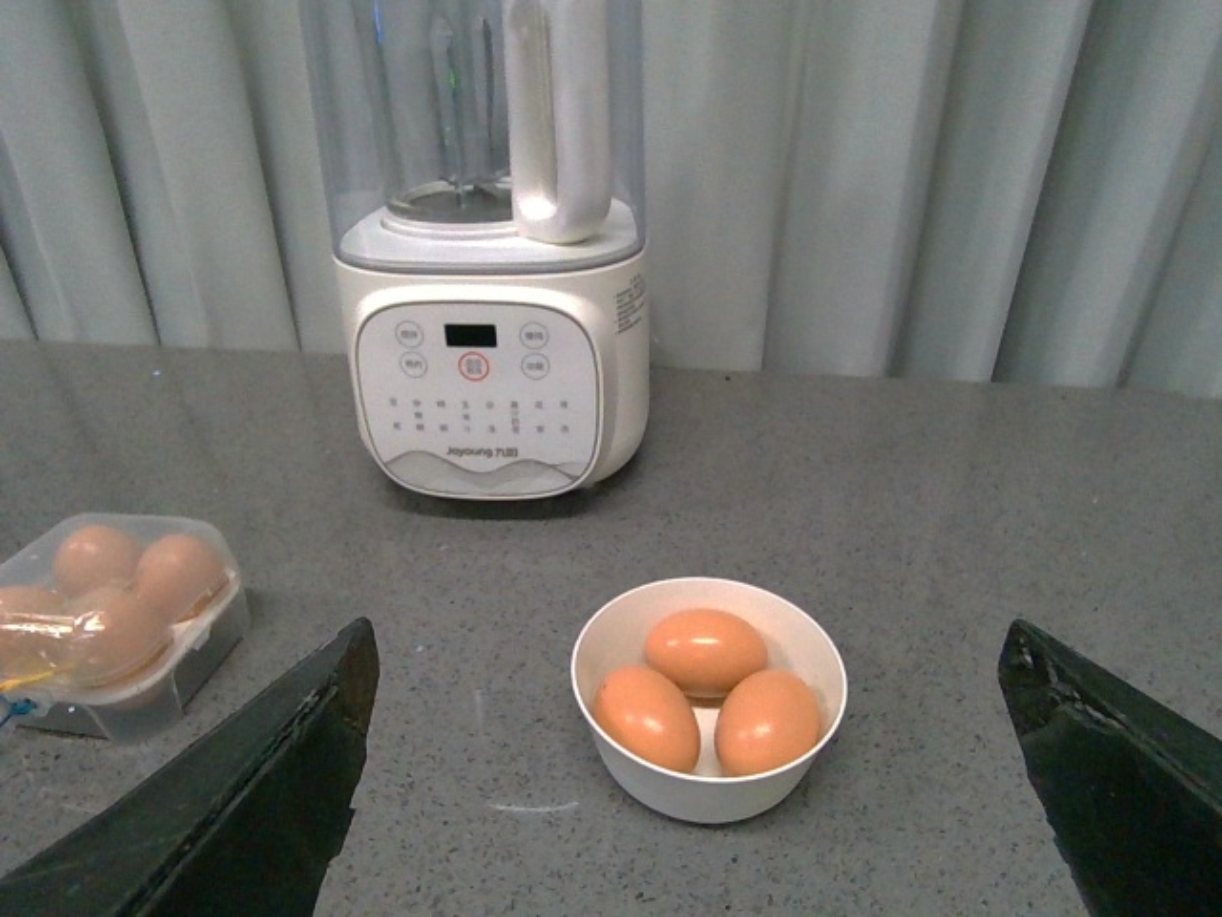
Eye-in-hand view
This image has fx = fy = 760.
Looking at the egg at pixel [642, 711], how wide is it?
Close to 3.4 centimetres.
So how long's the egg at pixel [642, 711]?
Probably 4.9 centimetres.
